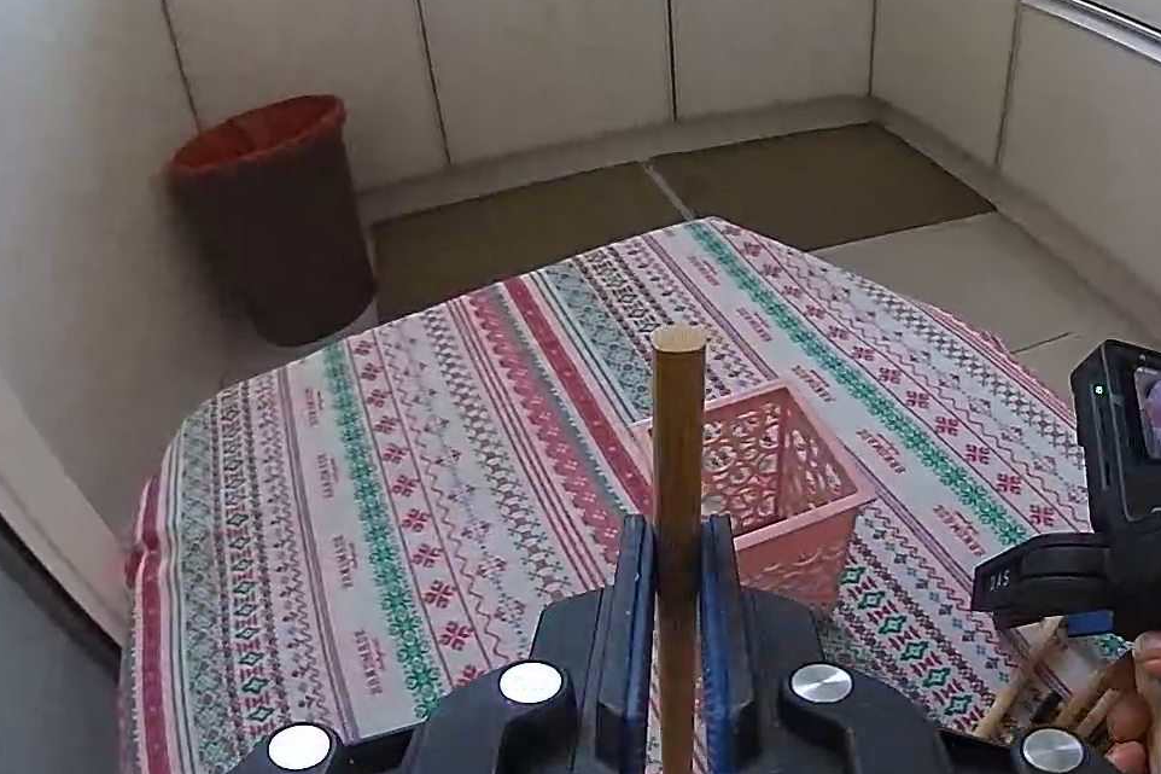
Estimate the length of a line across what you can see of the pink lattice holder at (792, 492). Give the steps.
Actual size ≈ 10.1 cm
Opposite edges: (729, 398), (838, 589)
Size in pixels = √((838 - 729)² + (589 - 398)²) = 220 px
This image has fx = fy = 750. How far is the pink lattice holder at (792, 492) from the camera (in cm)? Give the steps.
Depth = focal length · actual size / size in pixels = 750 · 10.1 / 220 = 34.4 cm
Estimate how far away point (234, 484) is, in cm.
42.9
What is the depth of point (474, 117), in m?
1.152
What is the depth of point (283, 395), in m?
0.490
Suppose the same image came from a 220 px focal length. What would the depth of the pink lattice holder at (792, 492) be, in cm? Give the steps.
Depth = focal length · actual size / size in pixels = 220 · 10.1 / 220 = 10.1 cm
